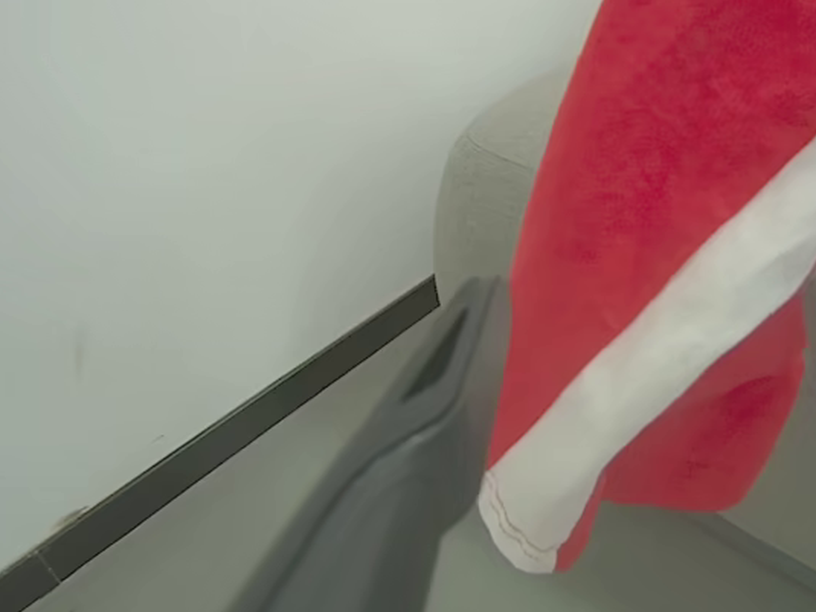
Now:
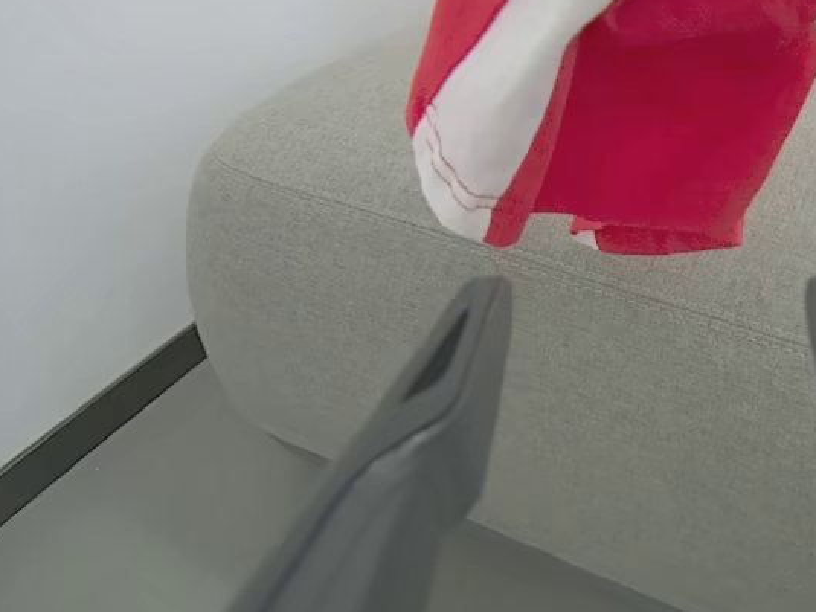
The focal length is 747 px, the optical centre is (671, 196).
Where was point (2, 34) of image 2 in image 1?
[307, 26]
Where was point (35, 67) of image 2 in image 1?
[329, 55]
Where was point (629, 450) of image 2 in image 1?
[814, 424]
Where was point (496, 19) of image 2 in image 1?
moved
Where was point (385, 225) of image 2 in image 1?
hidden
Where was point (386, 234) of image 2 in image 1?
hidden
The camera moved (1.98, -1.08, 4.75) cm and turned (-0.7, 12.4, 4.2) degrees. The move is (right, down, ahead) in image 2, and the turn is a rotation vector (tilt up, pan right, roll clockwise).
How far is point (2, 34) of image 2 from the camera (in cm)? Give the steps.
Same point in image 1: (307, 26)
Lens distortion: too large to triangulate
Estimated depth ≈ 51.5 cm
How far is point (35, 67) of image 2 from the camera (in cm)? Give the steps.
Same point in image 1: (329, 55)
Lens distortion: too large to triangulate
Estimated depth ≈ 54.2 cm
